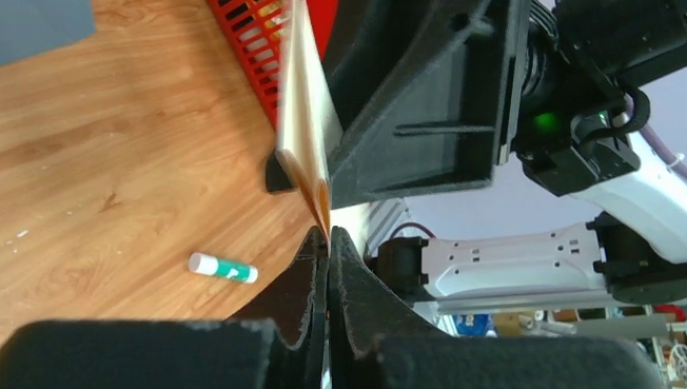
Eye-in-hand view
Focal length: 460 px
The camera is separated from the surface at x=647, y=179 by 33.0 cm.
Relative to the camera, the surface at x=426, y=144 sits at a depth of 17.5 cm.
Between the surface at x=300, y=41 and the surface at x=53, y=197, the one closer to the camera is the surface at x=300, y=41.
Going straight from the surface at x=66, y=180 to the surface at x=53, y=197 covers 1.8 cm.
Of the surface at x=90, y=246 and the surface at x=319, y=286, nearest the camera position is the surface at x=319, y=286.
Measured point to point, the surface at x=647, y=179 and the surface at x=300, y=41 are 30.9 cm apart.
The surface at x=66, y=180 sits 36.4 cm from the camera.
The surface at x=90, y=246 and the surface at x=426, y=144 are 31.9 cm apart.
